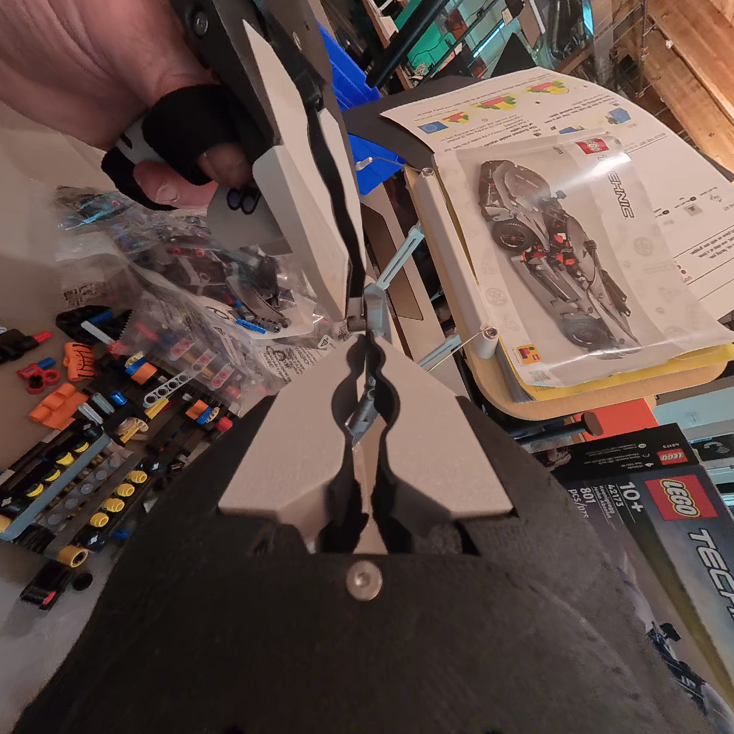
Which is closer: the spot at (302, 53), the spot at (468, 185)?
The spot at (302, 53) is nearer the lens.

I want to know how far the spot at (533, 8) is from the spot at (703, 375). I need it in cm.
About 237 centimetres, straight-line.

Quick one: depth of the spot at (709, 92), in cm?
444 centimetres or so.

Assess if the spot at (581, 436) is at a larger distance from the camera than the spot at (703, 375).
Yes

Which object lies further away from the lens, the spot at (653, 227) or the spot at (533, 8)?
I think the spot at (533, 8).

